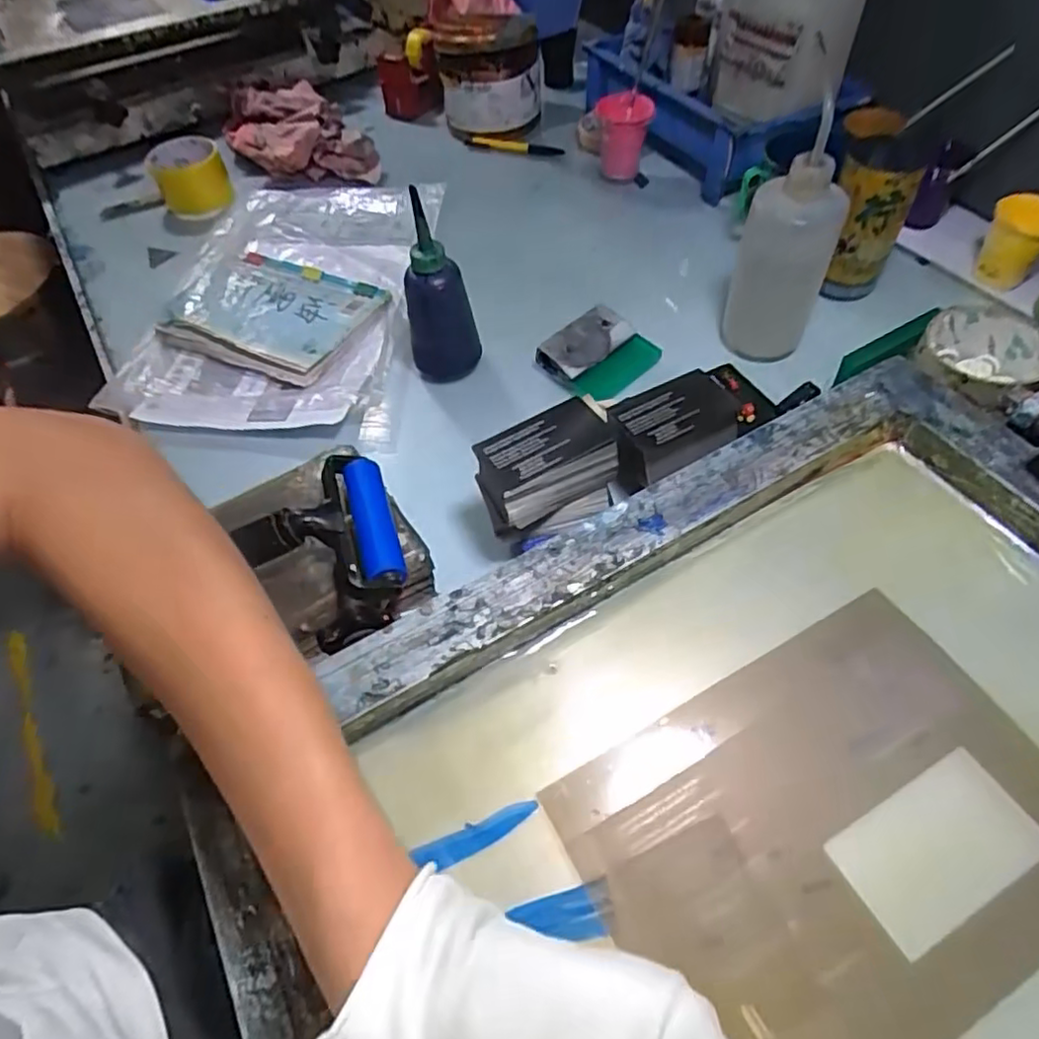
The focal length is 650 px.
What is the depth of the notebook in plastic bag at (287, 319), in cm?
69.3
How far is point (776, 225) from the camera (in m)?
0.513
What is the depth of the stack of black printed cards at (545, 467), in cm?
46.9
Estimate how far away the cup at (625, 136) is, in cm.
77.5
